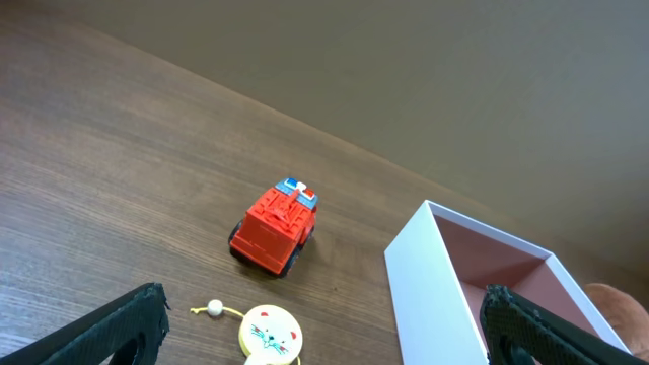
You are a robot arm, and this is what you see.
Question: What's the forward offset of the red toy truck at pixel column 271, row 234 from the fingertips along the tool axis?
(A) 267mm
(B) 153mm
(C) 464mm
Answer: B

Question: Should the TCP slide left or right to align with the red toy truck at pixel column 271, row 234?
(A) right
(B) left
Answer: B

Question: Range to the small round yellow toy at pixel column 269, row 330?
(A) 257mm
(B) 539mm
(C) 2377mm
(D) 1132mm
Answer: A

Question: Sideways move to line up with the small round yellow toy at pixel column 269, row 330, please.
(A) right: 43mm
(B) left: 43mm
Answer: B

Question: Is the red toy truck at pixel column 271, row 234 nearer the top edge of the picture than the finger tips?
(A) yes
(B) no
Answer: A

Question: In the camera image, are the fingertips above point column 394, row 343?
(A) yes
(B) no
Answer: A

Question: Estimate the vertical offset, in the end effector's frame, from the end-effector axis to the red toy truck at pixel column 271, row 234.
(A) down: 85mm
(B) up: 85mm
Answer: A

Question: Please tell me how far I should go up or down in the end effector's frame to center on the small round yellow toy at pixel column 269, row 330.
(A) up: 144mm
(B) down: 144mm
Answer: B

